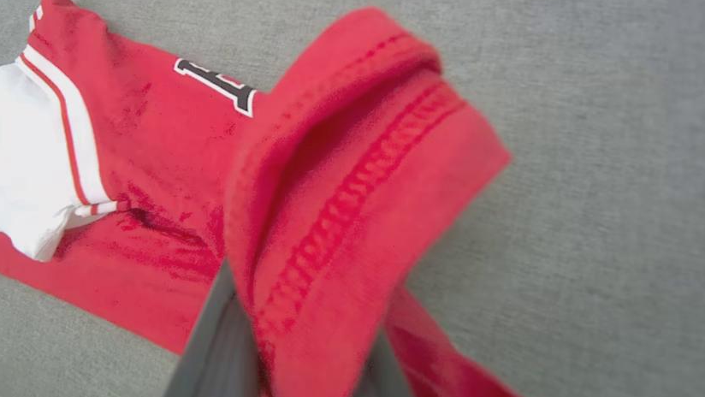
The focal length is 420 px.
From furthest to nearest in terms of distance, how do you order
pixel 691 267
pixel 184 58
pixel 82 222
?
1. pixel 184 58
2. pixel 82 222
3. pixel 691 267

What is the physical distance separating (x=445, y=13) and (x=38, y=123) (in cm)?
24.1

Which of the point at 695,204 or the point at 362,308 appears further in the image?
the point at 695,204

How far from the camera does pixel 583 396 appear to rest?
168 millimetres

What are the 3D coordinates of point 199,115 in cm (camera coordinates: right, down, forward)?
(-8.2, -4.5, 21.2)

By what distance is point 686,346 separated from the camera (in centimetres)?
16.6

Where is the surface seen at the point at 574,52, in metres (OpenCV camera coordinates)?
(0.098, -0.065, 0.197)

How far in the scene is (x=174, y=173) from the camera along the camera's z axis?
8.09 inches

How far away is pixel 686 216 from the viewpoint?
175 millimetres

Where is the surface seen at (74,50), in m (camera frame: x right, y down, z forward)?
(-0.176, -0.094, 0.234)

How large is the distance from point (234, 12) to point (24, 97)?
0.15 metres

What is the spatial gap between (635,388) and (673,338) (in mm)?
23

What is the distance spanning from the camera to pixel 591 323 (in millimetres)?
172

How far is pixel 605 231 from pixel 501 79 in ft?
0.25

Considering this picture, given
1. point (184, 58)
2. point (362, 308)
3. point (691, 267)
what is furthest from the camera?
point (184, 58)

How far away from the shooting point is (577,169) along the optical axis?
0.18m

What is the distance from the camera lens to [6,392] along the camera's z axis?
23.1 cm

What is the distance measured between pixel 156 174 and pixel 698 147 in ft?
0.78

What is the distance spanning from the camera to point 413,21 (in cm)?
21.5

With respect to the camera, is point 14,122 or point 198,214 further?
point 14,122

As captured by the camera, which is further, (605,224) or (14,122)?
(14,122)

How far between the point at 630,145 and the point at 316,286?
167 millimetres

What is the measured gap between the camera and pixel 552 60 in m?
0.20
